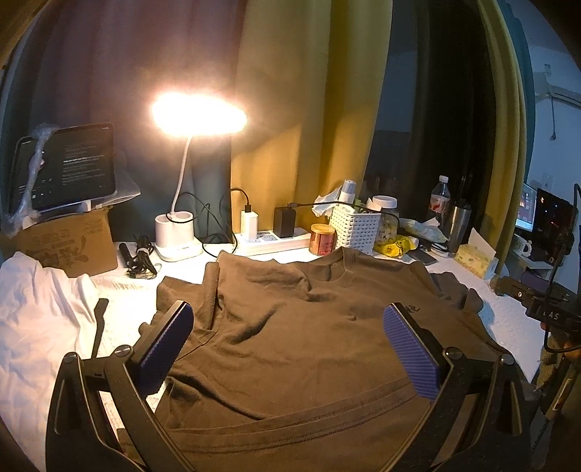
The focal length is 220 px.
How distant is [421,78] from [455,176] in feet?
1.822

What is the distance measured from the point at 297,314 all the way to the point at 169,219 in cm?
33.0

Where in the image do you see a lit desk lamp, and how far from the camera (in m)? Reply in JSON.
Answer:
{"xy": [177, 232], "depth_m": 0.449}

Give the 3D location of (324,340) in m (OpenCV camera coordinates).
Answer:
(0.050, 0.139, 0.286)

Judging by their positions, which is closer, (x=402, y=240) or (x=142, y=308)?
(x=142, y=308)

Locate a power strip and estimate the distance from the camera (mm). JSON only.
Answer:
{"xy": [272, 239], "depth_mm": 519}

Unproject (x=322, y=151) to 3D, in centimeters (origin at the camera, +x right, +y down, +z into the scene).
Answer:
(8.7, -22.8, 53.9)

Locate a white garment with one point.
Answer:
(40, 309)

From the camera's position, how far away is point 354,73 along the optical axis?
38.9 centimetres

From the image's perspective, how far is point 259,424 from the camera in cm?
16.2

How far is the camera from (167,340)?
7.7 centimetres

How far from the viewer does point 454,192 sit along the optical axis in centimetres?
89.6

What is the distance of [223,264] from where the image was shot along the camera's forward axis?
1.220ft

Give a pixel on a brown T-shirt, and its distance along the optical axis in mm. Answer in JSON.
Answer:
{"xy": [301, 333], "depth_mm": 295}

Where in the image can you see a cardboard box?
(65, 243)

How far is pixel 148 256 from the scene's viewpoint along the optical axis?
39.4 centimetres

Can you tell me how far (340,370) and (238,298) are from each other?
18.1cm

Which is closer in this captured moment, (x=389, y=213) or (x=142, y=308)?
(x=142, y=308)

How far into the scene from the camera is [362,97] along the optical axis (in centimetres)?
41.5

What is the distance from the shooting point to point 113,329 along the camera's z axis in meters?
0.226

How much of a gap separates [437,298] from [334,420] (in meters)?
0.322

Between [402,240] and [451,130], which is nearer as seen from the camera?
[402,240]
